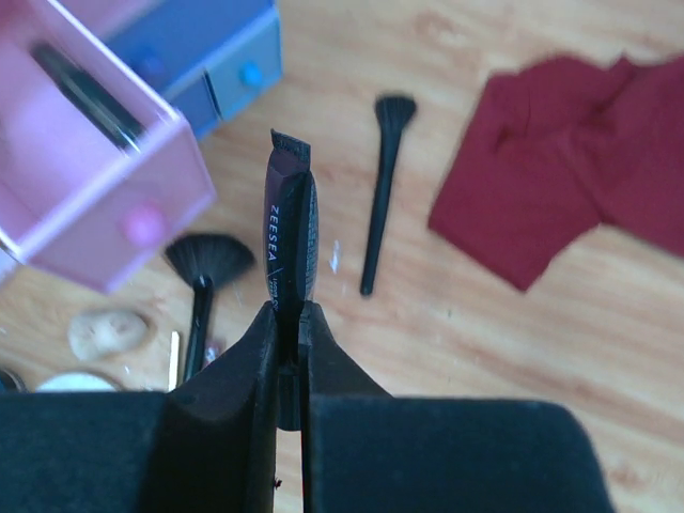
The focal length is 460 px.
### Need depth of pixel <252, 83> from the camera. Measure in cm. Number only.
38.8

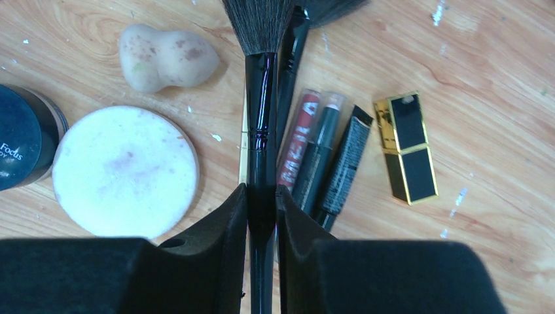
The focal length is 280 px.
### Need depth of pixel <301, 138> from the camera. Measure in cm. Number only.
18.8

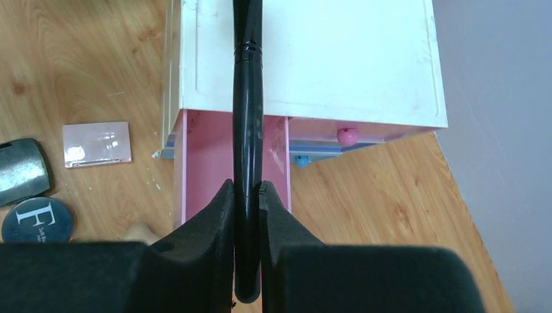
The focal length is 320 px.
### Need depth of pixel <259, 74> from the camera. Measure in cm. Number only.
15.2

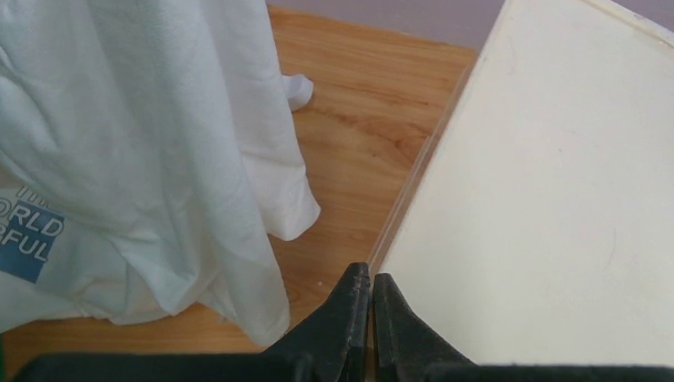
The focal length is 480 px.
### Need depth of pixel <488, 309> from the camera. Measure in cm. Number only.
15.3

